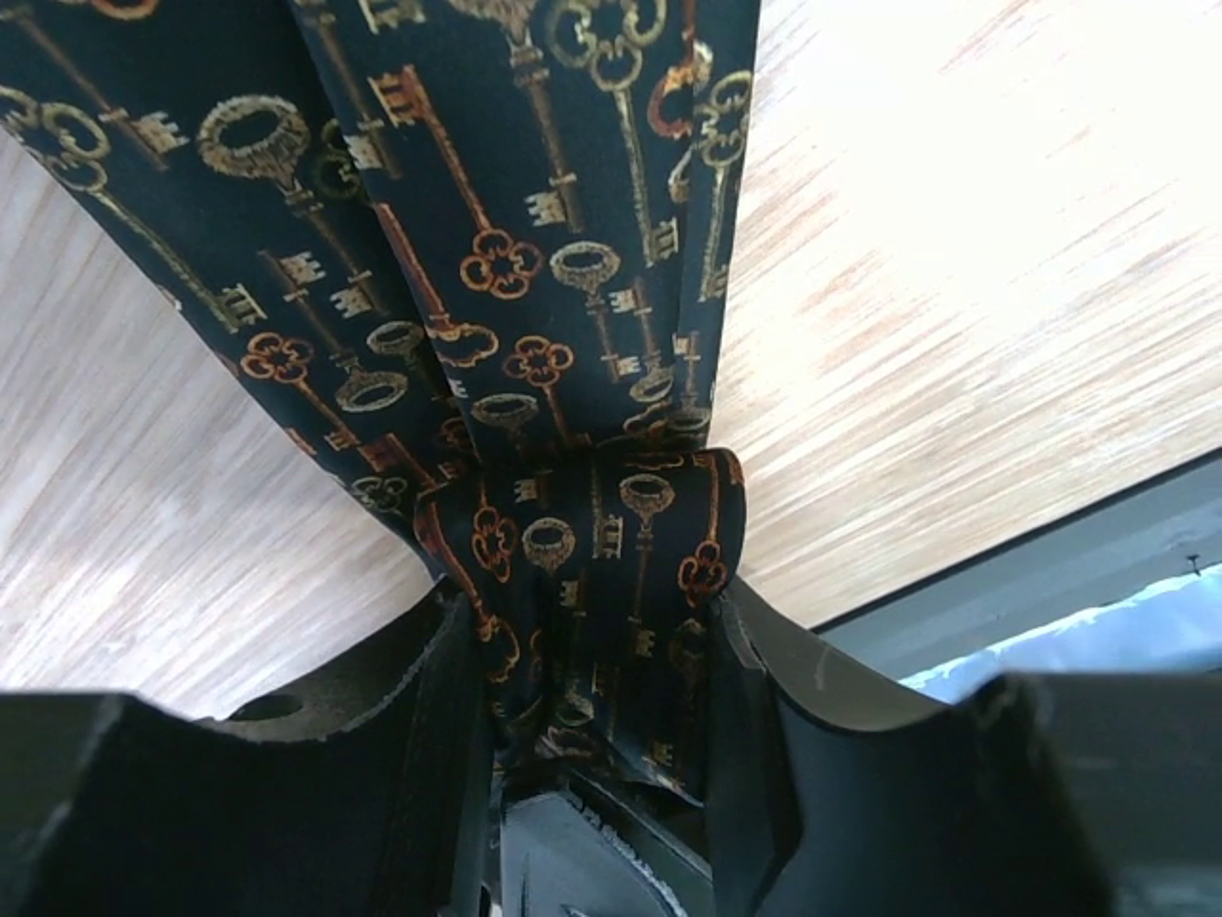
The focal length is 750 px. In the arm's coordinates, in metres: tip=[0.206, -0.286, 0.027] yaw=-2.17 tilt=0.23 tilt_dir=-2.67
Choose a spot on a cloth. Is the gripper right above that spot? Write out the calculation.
Cloth: at (440, 220)
Where the gripper would land: (580, 485)
Offset right in the image ≈ -0.016 m
Offset up in the image ≈ 0.082 m
Image right, in the arm's axes = (cos(yaw), sin(yaw)) = (cos(-2.17), sin(-2.17)) = (-0.564, -0.826)
Image up, in the arm's axes = (-sin(yaw), cos(yaw)) = (0.826, -0.564)
Move = offset right * image right + offset up * image up = -0.016 * (-0.564, -0.826) + 0.082 * (0.826, -0.564) = (0.077, -0.033) m
New position = tip + move = (0.206, -0.286) + (0.077, -0.033) = (0.283, -0.319) m
Length of the move = sqrt(0.077^2 + (-0.033)^2) = 0.084 m
Lined up (within 0.02 m)? 0.084 >= 0.02, so no
